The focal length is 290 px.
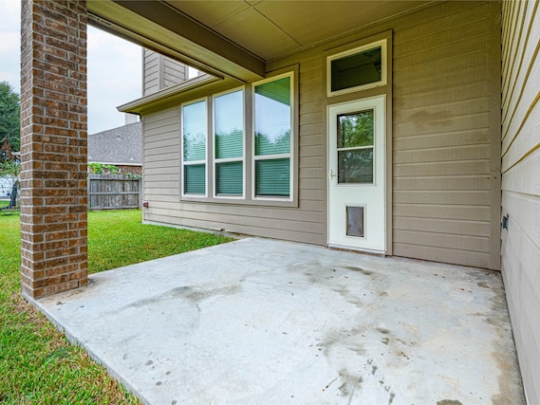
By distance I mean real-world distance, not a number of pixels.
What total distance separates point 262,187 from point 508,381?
3.68 metres

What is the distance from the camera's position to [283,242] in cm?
422

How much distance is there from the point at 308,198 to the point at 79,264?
265 centimetres

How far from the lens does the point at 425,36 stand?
298 cm

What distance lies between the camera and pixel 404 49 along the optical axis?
3.11 meters

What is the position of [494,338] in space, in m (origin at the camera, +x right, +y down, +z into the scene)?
(1.21, 0.73, 1.50)

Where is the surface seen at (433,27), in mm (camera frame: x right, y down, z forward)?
(1701, -1817, 2936)

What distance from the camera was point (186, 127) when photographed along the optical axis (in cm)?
565

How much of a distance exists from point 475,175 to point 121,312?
3.22 metres

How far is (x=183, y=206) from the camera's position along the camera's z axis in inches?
230

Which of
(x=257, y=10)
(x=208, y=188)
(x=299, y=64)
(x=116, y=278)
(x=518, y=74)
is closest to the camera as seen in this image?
(x=518, y=74)

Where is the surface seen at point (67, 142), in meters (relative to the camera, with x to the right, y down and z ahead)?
(-1.53, -0.45, 2.27)

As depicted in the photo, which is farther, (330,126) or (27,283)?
(330,126)

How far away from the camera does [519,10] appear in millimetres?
1290

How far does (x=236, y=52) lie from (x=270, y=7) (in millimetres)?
974

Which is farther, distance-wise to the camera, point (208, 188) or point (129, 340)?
point (208, 188)

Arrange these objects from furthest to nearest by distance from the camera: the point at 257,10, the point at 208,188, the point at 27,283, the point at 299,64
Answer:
the point at 208,188
the point at 299,64
the point at 257,10
the point at 27,283

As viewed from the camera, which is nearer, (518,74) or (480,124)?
(518,74)

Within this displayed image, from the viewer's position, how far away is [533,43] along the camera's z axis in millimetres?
935

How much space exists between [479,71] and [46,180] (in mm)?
3824

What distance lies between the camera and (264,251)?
3640 millimetres

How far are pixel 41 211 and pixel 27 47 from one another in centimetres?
118

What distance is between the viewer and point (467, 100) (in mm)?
2749
